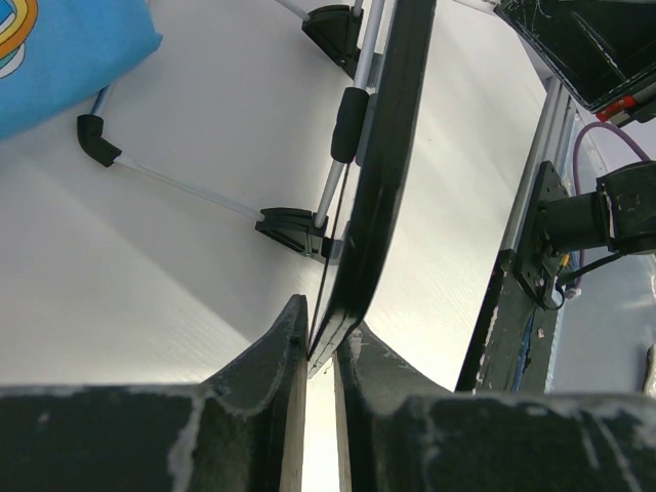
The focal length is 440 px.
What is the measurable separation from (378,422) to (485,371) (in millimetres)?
401

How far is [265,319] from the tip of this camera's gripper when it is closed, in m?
0.117

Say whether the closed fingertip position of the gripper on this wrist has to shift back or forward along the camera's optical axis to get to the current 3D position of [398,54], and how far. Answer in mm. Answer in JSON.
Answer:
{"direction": "back", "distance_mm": 85}

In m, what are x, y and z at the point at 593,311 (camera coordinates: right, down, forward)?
(0.365, 0.089, 0.605)

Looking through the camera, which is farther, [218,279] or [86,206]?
[218,279]

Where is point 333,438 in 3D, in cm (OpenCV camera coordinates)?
(0.1, 2.1, 4.7)

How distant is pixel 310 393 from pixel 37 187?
174 mm

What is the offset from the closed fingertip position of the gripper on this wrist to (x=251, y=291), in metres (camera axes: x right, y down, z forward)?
(-0.041, 0.007, 0.106)

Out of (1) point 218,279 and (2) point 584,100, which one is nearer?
(1) point 218,279

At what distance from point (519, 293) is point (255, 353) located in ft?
1.416

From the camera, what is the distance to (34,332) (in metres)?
0.182

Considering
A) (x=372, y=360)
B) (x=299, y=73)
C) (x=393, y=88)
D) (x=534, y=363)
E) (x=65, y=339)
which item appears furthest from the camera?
(x=534, y=363)

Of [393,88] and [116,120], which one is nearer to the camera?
[393,88]

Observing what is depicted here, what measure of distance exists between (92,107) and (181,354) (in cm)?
12.9

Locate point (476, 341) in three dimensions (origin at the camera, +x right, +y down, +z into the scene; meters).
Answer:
(0.136, 0.088, 0.408)

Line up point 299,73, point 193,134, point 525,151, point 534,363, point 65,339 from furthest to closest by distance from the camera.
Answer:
point 525,151
point 534,363
point 299,73
point 193,134
point 65,339

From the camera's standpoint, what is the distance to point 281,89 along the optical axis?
11.70 inches

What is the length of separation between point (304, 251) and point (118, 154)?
119mm

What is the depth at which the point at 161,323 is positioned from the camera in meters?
0.217

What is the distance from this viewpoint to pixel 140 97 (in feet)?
0.755

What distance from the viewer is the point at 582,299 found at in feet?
1.920

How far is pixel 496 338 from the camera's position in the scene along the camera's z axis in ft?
1.383

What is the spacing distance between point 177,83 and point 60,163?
80 millimetres

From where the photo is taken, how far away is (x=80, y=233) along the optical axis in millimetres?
200

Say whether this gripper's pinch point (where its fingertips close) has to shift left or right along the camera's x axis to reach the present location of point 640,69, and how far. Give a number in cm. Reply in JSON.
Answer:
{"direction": "right", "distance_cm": 17.4}

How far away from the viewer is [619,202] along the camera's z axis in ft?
1.444

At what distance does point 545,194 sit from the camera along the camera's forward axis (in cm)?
52.9
